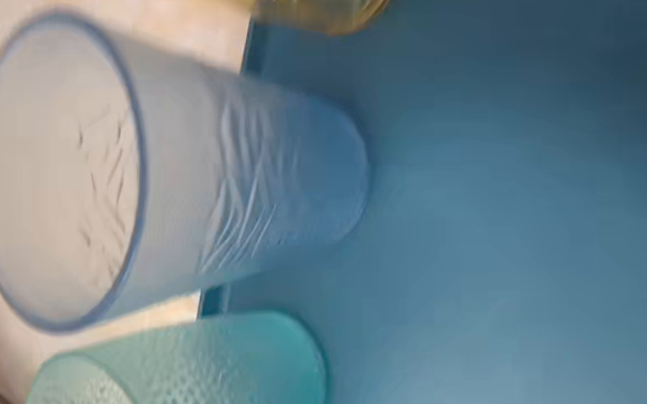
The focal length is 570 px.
Based on this photo, what's the distance between the spot at [223, 228] and the spot at [23, 270] in meters? A rough figure will do.
I'd say 0.06 meters.
What is the direct line distance between the spot at [276, 215] and the spot at [346, 296] in meters? A rough figure will do.
They're about 0.08 meters apart.
The spot at [454, 22] and the spot at [480, 60]: distance in meters? A rough figure will do.
About 0.02 meters, straight-line.
What's the distance to the spot at [223, 228] from the camera position in meters? A rough figure will do.
Depth: 0.16 meters.
How much extra distance from the camera does the spot at [346, 296] have compared with the spot at [276, 215] in meters? A rough figure will do.
Roughly 0.07 meters farther from the camera.
In this picture, how far from the camera is the spot at [454, 22] in meters? A rough figure will do.
That's 0.24 meters.
Which one is more distant from the lens: the spot at [23, 270] or the spot at [507, 99]?
That would be the spot at [507, 99].
